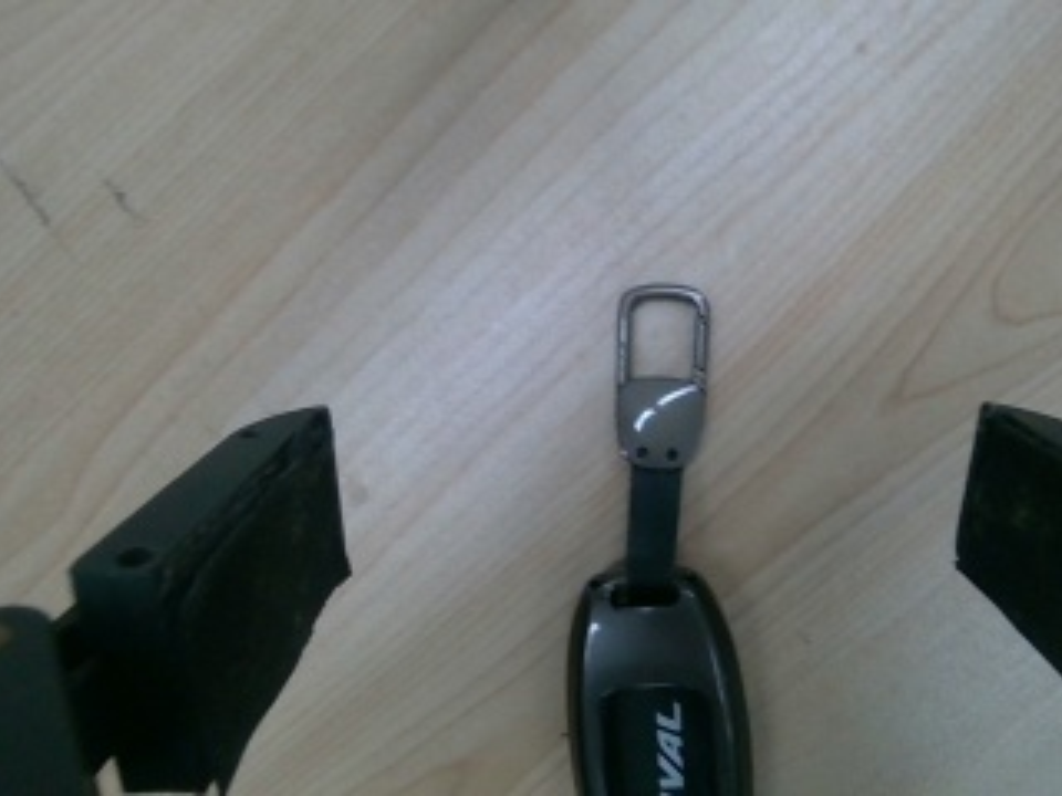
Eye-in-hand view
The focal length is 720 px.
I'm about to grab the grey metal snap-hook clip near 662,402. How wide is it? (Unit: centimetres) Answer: It measures about 2.0 centimetres.
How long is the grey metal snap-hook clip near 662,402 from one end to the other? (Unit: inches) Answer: I'd put the grey metal snap-hook clip near 662,402 at 1.7 inches.
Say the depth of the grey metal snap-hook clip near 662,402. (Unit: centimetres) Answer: It's about 16.7 centimetres away.
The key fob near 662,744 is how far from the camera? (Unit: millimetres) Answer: Its depth is about 162 millimetres.
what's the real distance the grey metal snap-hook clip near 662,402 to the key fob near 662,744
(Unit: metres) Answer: Roughly 0.077 metres.
